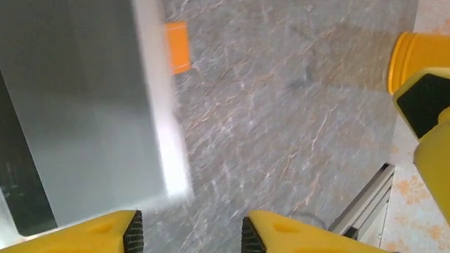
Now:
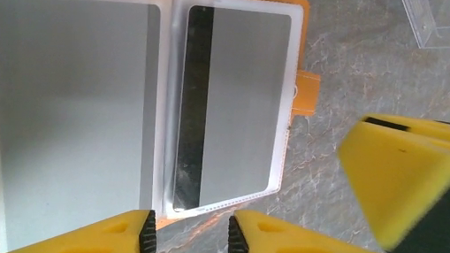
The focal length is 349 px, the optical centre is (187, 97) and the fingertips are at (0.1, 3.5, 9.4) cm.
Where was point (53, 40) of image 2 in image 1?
out of view
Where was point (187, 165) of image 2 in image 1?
[17, 186]
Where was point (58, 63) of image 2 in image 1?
out of view
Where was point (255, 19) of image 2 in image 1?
out of view
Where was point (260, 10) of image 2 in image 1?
out of view
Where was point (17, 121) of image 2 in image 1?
out of view
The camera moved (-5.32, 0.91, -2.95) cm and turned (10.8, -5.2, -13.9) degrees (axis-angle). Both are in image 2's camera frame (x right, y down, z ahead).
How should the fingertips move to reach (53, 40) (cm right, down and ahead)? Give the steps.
Match in image 1: out of view, so can't triangulate
Depth by eye ≈ 10.2 cm
Right of the camera = (x - centre x) × depth / focal length = (53 - 187) × 10.2 / 349 = -3.9 cm
Down from the camera = (y - centre y) × depth / focal length = (40 - 97) × 10.2 / 349 = -1.7 cm
Offset = (right, down, depth) - fingertips = (-3.9, -1.7, 10.2) - (0.1, 3.5, 9.4) = (-4.0, -5.2, 0.8) cm
Between the fingers? no
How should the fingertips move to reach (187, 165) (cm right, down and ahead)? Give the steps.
Match in image 1: (17, 186)
Lens distortion: small
With the camera's turn undone = (17, 186) rotated by (-10.8, 5.2, 13.9) degrees = (22, 213)
Parallax in x = 22 - 187 = -165 px
Pixels from centre = 22 - 187 = -165 px
Depth = (focal length × move right - pixels from centre × move ahead) / parallax = (349 × (-5.32) - (-165) × (-2.95)) / (-165) = (-1856.68 - 486.75) / (-165) = -2343.43 / (-165) = 14.2 cm
Right of the camera = (x - centre x) × depth / focal length = (187 - 187) × 14.2 / 349 = 0.0 cm
Down from the camera = (y - centre y) × depth / focal length = (165 - 97) × 14.2 / 349 = 2.8 cm
Offset = (right, down, depth) - fingertips = (0.0, 2.8, 14.2) - (0.1, 3.5, 9.4) = (-0.1, -0.7, 4.8) cm
Between the fingers? no
